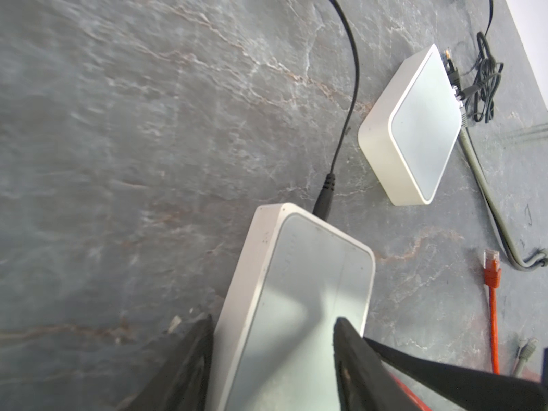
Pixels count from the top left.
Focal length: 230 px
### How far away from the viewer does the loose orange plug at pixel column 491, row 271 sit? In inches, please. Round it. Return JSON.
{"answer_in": 11}

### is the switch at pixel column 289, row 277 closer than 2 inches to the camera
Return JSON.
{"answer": false}

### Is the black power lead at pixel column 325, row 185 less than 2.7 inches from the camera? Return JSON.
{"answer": false}

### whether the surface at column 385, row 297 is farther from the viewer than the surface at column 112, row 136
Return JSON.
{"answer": true}

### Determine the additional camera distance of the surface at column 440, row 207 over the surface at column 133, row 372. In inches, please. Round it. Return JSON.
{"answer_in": 6}

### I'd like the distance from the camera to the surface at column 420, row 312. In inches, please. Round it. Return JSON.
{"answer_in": 8}

